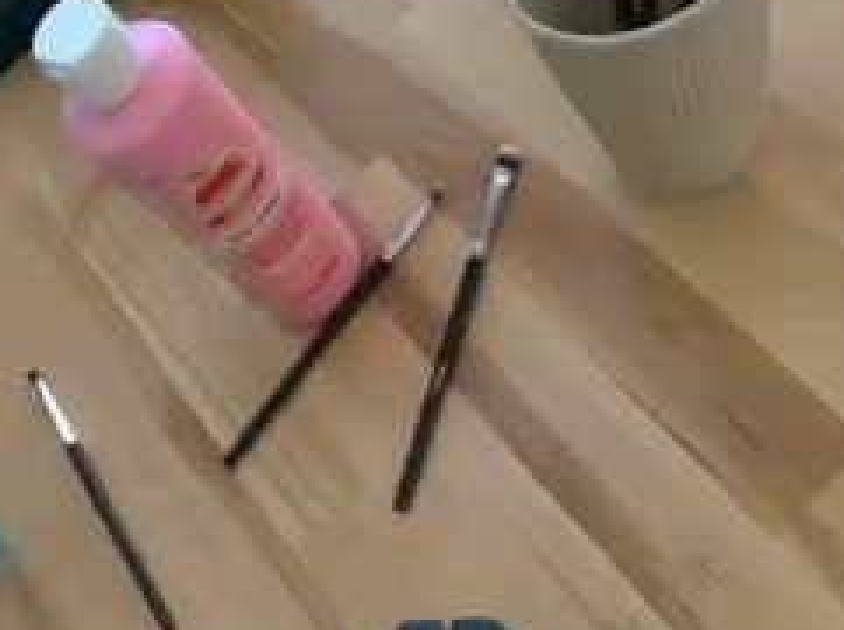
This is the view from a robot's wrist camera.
Operator: In a right-to-left scan of the image, is the white cap near (82, 43) met before or after the midpoint?
A) before
B) after
Robot: B) after
Operator: Suppose another picture is butted against this photo's right edge. Is the white cap near (82, 43) nearer that shared border than the opposite edge?
A) no
B) yes
Robot: A) no
Operator: Would someone who claims the pink bottle near (169, 134) lies left of the image centre be mistaken?
A) no
B) yes
Robot: A) no
